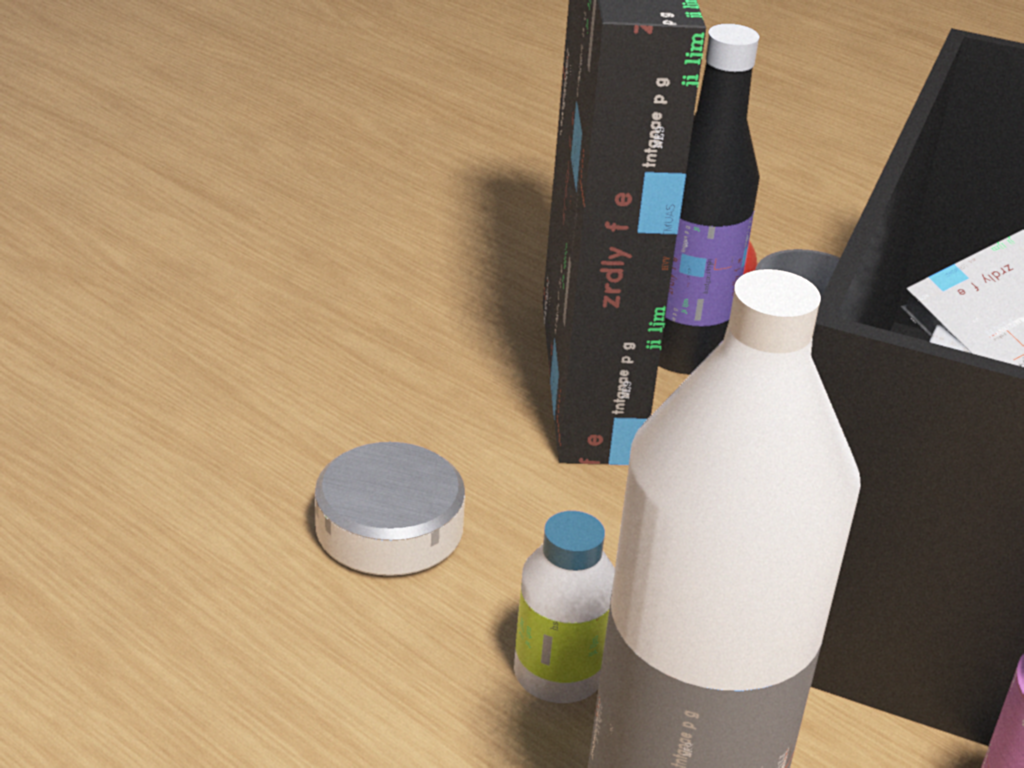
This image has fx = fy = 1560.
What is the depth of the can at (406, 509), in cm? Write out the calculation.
True size ≈ 8.2 cm
Opposite edges: (315, 509), (463, 509)
Size in the image = 463 - 315 = 148 px
Distance from the camera = focal length × true size / size in the image = 1560 × 8.2 / 148 = 86.4 cm
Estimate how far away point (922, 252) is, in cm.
107.4
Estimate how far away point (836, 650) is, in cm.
80.2
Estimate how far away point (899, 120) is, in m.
1.385
